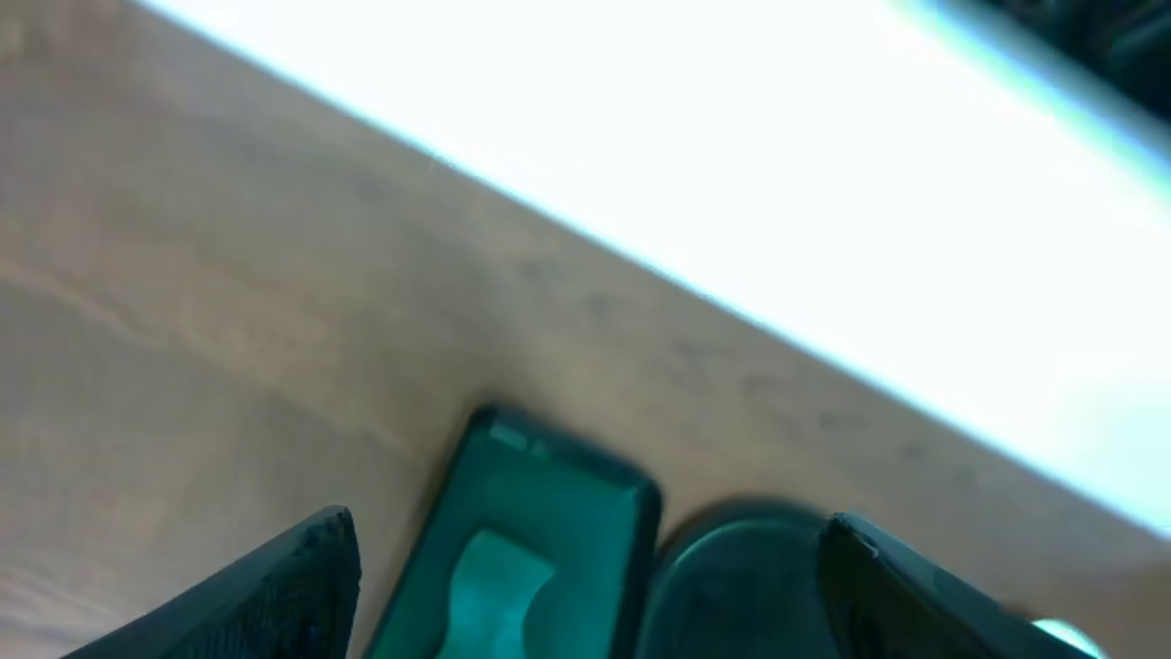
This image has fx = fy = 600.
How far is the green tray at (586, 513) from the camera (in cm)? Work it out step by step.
Real size ≈ 19.1 cm
Edges: (425, 527), (638, 621)
Apparent size = √((638 - 425)² + (621 - 527)²) = 233 px
Depth = focal length × real size / apparent size = 600 × 19.1 / 233 = 49.2 cm
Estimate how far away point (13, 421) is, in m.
0.402
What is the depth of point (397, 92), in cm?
65.1
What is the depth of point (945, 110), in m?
0.507
